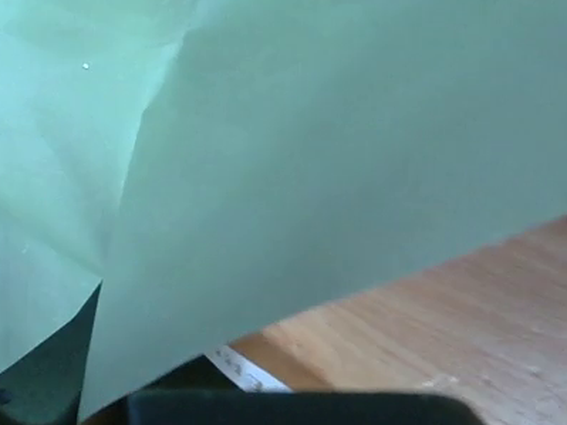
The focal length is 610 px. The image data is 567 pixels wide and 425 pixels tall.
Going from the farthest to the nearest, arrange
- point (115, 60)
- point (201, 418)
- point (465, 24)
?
point (115, 60), point (465, 24), point (201, 418)

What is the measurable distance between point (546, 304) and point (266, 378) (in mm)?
92

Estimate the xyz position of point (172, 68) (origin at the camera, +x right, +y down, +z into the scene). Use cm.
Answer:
(-2.9, -3.7, 15.5)

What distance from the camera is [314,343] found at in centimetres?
18.8

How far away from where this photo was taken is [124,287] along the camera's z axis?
126 mm

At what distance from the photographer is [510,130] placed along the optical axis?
0.411ft

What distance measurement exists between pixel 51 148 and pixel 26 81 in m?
0.02

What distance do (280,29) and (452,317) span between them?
8.1 centimetres

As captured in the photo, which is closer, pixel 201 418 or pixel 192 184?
pixel 201 418

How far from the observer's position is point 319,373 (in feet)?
0.63

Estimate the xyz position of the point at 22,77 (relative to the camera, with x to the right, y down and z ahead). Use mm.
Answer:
(-84, -44, 185)

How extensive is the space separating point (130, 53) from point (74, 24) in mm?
21

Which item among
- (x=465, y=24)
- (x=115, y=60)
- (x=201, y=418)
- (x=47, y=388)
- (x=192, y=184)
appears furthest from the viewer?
(x=115, y=60)

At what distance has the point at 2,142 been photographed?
19.8 cm

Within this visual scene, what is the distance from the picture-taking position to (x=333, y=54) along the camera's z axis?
0.436 feet

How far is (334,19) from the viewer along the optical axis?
0.13 m

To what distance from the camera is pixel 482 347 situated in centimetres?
16.1

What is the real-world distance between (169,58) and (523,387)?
0.389ft

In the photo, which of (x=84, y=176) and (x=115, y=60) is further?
(x=84, y=176)

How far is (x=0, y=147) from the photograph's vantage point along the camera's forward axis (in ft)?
0.65

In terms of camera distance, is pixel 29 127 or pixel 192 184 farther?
pixel 29 127

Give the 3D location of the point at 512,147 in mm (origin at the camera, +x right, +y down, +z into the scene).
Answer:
(42, -12, 126)

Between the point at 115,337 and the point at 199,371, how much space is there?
0.061 ft
